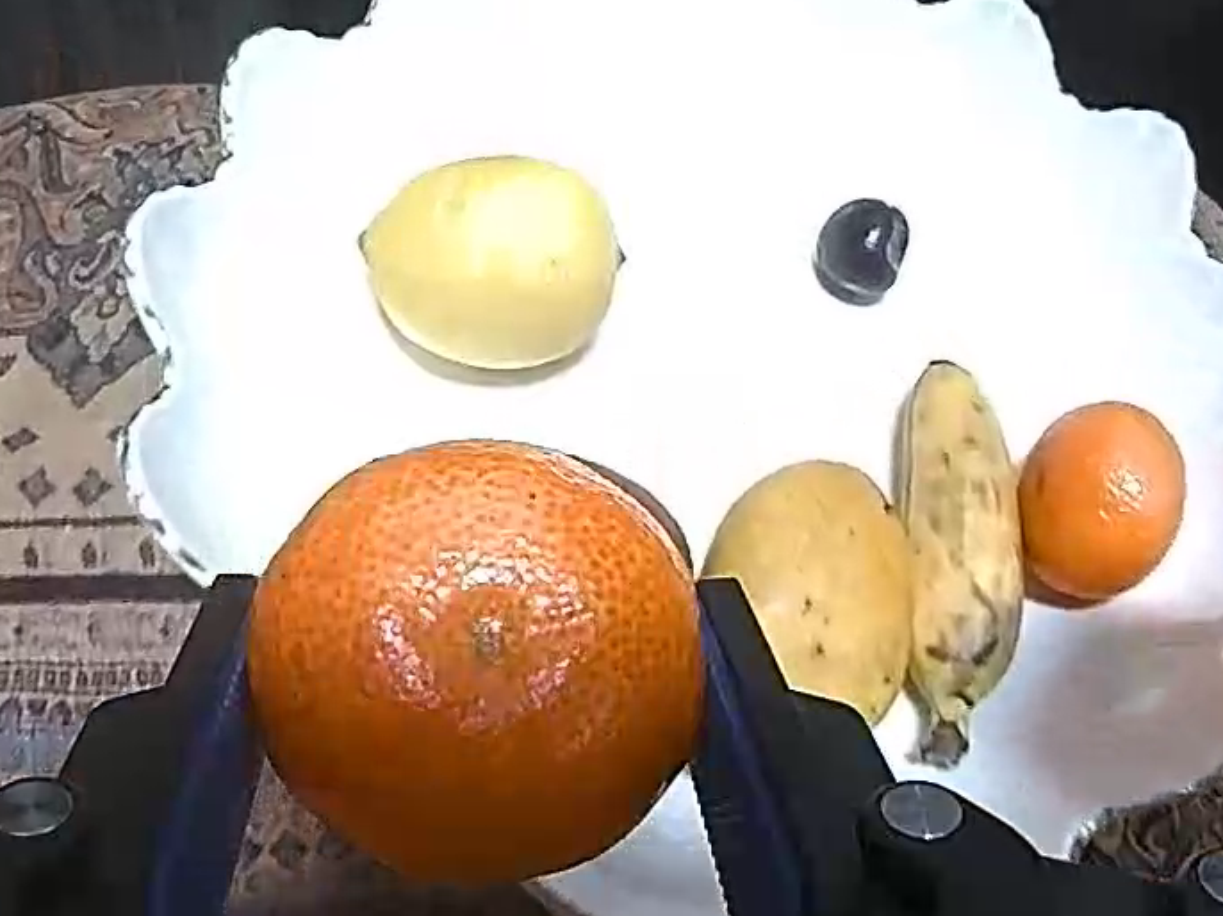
Interpolating halfway from the lemon toward the small tangerine at pixel (1102, 503), is the new point to the right or left of where you started?
Answer: right
If the column index for the mango were accidentally copied from the lemon, would it be too large or too small, with columns numbered left to right?
Answer: too small
Held up as a printed transparency and seen from its printed side, which side of the small tangerine at pixel (1102, 503) would the mango be on, right or left?
Answer: left
